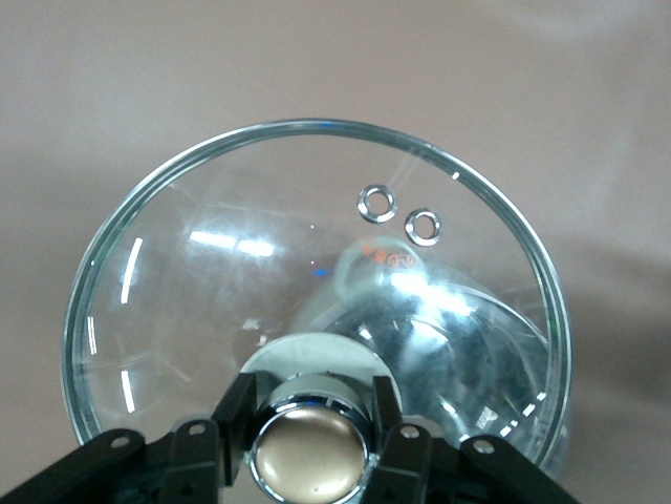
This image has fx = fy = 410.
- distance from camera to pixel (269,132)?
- From the viewpoint of this photo, pixel (269,132) is 180 millimeters away.
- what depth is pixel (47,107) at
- The estimated depth of pixel (47,107) from the camera is 418 millimeters.
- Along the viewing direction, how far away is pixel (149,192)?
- In camera coordinates, pixel (149,192) has a depth of 184 millimeters.
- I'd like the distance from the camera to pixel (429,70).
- The depth of pixel (429,70) is 420 millimeters.
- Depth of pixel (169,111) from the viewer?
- In this image, the depth of pixel (169,111) is roughly 420 millimeters.
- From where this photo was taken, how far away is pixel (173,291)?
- The picture puts pixel (173,291) at a depth of 209 millimeters.
